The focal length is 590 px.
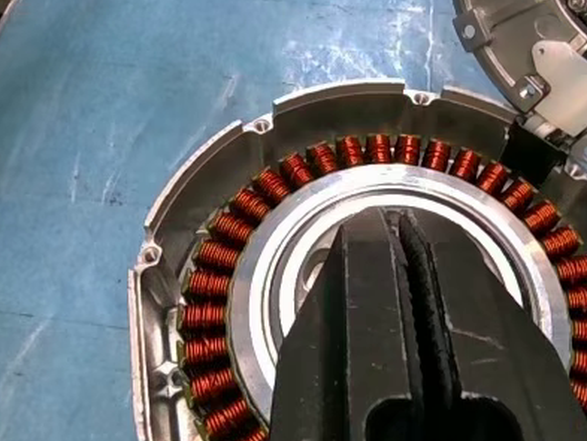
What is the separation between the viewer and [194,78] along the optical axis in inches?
6.90

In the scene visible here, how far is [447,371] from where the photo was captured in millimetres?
62

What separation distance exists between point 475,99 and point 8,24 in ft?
0.50

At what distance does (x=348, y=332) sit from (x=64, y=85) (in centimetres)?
14.2

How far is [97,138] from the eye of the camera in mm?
165

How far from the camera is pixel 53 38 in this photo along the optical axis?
7.31 inches

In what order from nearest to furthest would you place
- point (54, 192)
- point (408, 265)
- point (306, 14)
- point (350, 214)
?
point (408, 265) < point (350, 214) < point (54, 192) < point (306, 14)

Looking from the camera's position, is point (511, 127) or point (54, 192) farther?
point (54, 192)

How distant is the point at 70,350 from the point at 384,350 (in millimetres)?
95

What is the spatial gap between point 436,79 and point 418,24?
24 mm

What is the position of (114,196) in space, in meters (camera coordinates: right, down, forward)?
(-0.046, -0.006, 0.154)

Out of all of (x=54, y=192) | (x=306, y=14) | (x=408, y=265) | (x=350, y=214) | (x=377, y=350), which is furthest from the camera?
(x=306, y=14)

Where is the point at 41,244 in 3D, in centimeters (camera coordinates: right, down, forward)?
(-6.2, 0.6, 14.9)

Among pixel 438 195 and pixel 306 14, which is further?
pixel 306 14

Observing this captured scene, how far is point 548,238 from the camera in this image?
0.368 feet

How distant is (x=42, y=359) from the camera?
136 mm

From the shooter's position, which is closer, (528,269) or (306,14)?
(528,269)

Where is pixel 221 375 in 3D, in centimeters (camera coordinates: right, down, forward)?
(-1.2, 2.6, 10.4)

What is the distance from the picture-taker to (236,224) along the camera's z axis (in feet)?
0.38

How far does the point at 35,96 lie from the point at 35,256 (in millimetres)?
53

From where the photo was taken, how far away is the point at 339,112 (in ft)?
0.41

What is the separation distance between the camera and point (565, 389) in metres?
0.06
